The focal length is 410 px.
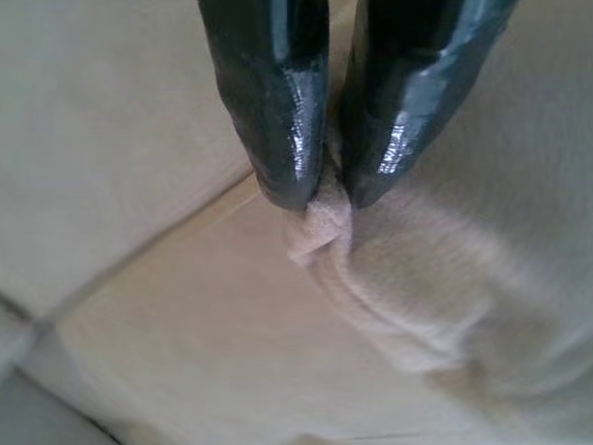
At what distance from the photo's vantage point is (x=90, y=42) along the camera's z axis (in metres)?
0.25

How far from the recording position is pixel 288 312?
33.1cm

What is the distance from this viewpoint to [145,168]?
303mm

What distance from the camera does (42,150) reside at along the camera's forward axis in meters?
0.32

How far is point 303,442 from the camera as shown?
1.503 feet

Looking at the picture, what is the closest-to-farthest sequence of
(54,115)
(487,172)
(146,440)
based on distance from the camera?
1. (487,172)
2. (54,115)
3. (146,440)

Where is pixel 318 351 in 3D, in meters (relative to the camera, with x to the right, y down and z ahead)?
(0.018, 0.108, 0.343)

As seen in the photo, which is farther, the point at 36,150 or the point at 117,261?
the point at 117,261

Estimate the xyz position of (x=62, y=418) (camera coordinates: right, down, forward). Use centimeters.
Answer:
(-49.5, 41.6, 84.4)

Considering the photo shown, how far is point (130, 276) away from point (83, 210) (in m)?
0.09

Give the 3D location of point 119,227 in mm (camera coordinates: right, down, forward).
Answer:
(-159, 5, 365)

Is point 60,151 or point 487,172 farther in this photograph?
point 60,151

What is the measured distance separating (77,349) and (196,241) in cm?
38.4

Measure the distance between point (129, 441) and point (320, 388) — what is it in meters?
0.68

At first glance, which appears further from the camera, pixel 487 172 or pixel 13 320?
pixel 13 320

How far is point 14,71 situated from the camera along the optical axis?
277mm

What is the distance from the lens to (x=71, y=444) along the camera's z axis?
842 mm

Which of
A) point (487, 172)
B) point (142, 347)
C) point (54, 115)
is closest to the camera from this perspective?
point (487, 172)

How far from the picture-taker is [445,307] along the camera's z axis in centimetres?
11.8

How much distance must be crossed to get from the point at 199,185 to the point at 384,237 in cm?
21.5

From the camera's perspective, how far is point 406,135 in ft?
0.22

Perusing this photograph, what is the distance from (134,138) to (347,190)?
0.769 ft

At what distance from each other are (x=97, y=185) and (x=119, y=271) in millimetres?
128
